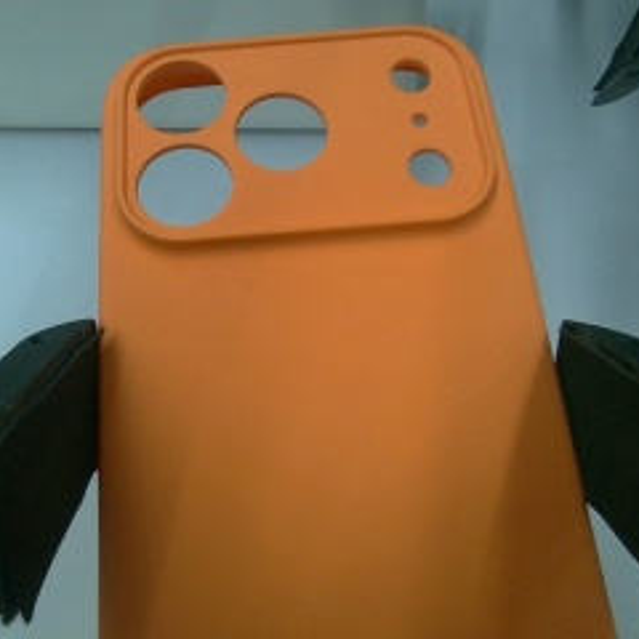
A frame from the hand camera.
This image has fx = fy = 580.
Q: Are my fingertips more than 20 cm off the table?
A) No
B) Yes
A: A
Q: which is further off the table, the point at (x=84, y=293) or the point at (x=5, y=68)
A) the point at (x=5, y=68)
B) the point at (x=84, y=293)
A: A
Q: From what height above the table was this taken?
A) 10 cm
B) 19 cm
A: B
